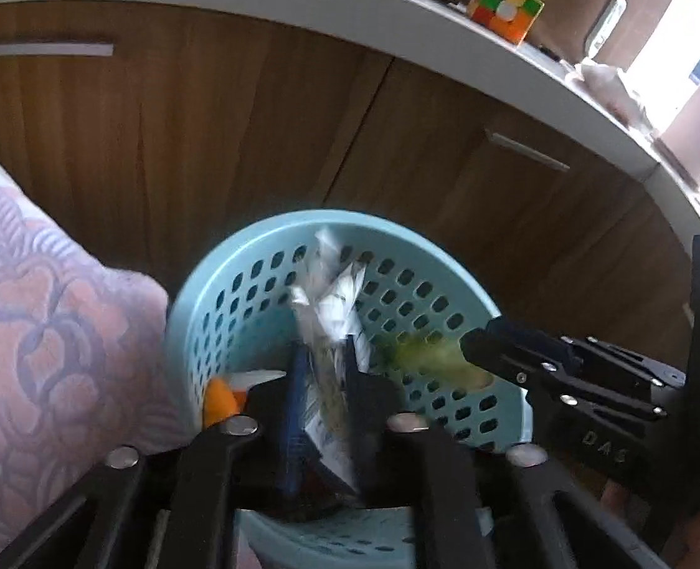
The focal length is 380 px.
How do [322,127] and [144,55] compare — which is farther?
[322,127]

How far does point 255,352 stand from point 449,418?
0.211 meters

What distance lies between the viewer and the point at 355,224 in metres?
0.308

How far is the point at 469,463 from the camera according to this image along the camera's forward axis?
0.068 metres

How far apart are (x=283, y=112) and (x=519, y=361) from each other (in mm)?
272

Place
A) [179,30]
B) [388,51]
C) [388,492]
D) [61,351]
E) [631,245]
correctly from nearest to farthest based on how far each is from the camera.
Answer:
[388,492] < [61,351] < [179,30] < [388,51] < [631,245]

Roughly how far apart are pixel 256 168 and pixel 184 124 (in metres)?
0.087

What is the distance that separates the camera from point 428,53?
0.264 m

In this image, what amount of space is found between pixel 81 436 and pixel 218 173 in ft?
0.970

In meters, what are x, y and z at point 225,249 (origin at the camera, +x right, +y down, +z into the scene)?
(-0.082, -0.022, 0.241)

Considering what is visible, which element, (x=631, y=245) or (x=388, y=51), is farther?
(x=631, y=245)

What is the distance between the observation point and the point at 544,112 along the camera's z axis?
0.327 meters

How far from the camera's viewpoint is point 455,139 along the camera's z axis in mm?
365

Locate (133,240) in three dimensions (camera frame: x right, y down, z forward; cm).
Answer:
(-25.7, -4.9, 40.4)

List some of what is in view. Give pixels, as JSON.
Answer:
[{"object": "white black-dotted paper wrapper", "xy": [326, 299]}]

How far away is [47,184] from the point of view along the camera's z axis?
0.995 feet

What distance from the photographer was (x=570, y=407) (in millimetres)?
121

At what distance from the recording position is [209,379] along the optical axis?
333 mm
